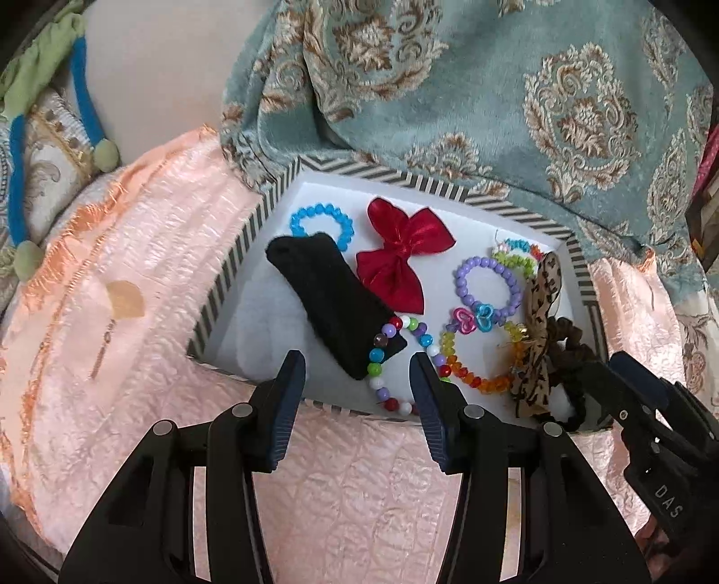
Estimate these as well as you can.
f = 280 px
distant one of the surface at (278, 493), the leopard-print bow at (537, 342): leopard-print bow at (537, 342)
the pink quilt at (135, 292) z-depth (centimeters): 20.4
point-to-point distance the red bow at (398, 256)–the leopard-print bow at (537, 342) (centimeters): 13.5
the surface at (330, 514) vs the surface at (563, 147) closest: surface at (330, 514)
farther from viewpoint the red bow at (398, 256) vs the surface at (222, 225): surface at (222, 225)
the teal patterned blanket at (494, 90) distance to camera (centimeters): 23.0
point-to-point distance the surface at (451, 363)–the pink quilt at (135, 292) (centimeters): 28.6
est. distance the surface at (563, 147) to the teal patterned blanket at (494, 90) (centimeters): 11.9
